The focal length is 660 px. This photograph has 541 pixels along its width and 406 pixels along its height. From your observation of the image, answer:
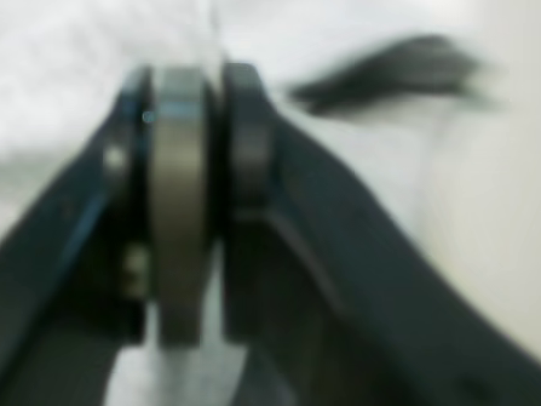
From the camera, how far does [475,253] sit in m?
0.275

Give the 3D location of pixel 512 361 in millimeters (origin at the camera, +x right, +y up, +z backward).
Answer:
(22, -14, -64)

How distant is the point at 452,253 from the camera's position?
27.1 centimetres

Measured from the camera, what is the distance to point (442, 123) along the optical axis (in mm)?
283

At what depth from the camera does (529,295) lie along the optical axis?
278mm

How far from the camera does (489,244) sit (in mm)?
278

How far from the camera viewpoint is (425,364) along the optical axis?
6.2 centimetres

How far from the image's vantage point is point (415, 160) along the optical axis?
26.7 cm

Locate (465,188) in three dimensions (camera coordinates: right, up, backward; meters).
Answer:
(0.078, 0.007, -0.281)

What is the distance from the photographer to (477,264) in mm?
274

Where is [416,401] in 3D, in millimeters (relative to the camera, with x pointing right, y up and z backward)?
(12, -16, -59)

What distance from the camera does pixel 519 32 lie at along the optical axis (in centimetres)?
30.7
